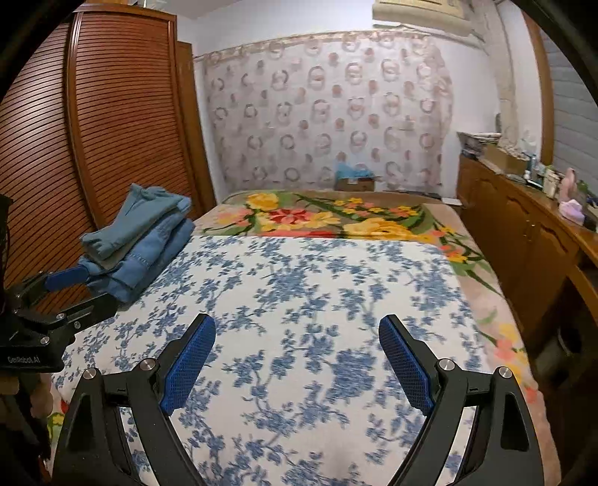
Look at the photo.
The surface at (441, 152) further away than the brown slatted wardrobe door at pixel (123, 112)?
Yes
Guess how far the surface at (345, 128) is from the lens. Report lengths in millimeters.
I'd say 1698 millimeters.
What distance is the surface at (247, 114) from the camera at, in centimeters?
The surface at (247, 114) sits about 180.4 centimeters away.
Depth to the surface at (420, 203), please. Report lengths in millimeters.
Estimated at 1205 millimeters.
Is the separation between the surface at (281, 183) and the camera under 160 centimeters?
No
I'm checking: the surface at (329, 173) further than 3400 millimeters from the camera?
No
